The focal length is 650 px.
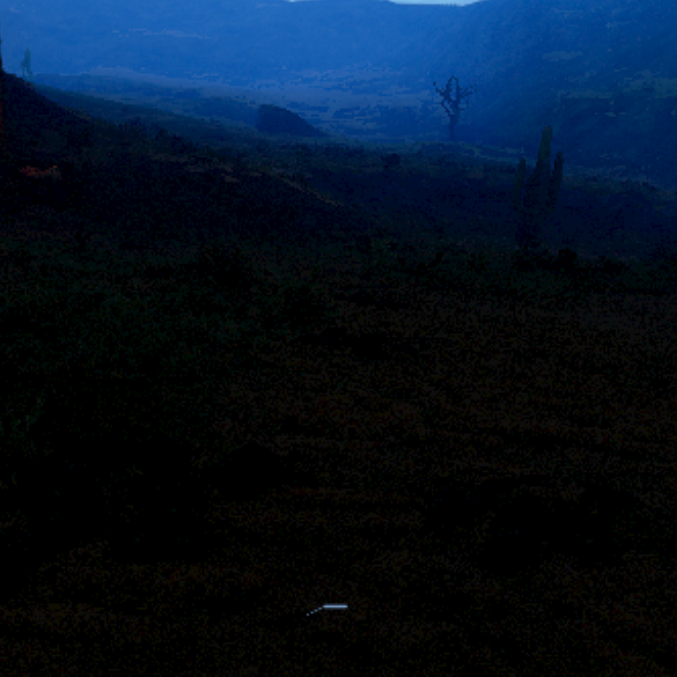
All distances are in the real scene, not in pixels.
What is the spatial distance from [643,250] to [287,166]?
1503 centimetres

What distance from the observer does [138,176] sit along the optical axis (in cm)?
1786

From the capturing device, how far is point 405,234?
67.3 ft

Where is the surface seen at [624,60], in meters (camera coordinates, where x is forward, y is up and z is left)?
(69.01, 28.77, -29.42)

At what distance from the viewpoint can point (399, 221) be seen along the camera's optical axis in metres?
26.8

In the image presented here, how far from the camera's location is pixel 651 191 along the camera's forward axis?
3395cm

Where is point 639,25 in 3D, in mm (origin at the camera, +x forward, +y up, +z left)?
(74831, 35015, -33443)

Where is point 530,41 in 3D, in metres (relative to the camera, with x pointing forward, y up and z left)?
(79.71, 35.55, -22.88)

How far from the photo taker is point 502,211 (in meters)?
30.9

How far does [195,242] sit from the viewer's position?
1608 centimetres

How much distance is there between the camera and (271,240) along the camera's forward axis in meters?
17.3

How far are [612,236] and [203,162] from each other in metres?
18.7

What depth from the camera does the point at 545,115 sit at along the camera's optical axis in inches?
2427

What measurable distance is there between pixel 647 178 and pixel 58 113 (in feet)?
134

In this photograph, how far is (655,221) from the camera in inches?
1180

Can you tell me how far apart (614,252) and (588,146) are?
34127mm
